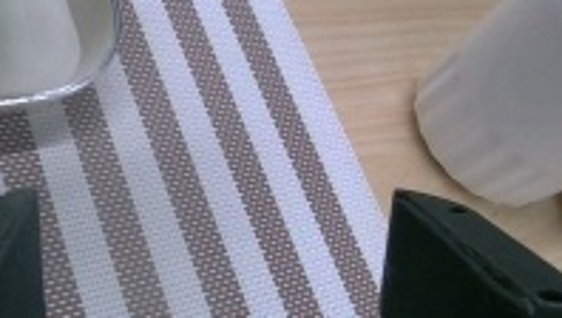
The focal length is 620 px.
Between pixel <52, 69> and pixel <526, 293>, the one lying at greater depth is pixel <52, 69>.
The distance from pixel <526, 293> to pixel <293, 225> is 119 millimetres.
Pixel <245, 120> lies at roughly 204 millimetres from the camera.
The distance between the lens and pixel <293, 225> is 194 millimetres.
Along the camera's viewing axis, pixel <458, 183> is 230 millimetres out.
